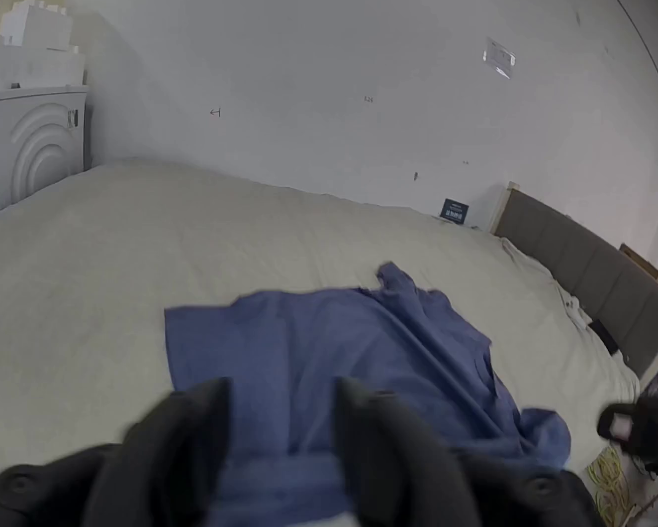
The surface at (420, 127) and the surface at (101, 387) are 57.6 inches apart.
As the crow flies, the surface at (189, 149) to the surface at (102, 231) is 30.6 inches.
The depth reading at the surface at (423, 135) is 49.4 inches.
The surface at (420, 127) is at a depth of 48.5 inches.
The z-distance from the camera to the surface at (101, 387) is 9.0 inches.
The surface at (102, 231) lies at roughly 18.3 inches from the camera.
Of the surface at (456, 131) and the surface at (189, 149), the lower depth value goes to the surface at (189, 149).
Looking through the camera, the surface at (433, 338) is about 18.7 inches away.
